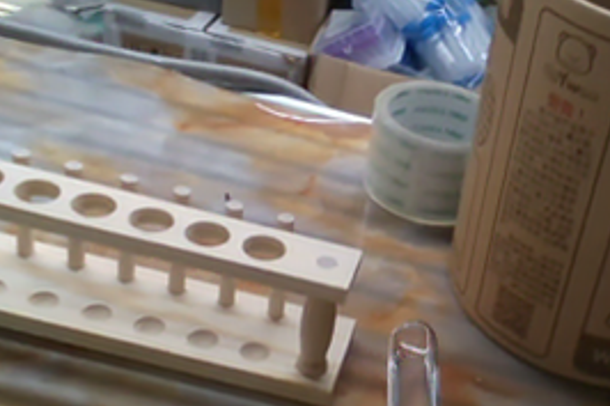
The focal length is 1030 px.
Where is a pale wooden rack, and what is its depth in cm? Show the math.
Position in the image: (168, 319)
Edges: (91, 347), (134, 178)
Span in the image = sqrt((134 - 91)^2 + (347 - 178)^2) = 174 px
Actual span: about 9.2 cm
Distance from the camera = focal length * actual span / span in the image = 1030 * 9.2 / 174 = 54.5 cm
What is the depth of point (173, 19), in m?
2.030
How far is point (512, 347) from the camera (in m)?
0.615
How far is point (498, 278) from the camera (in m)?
0.604
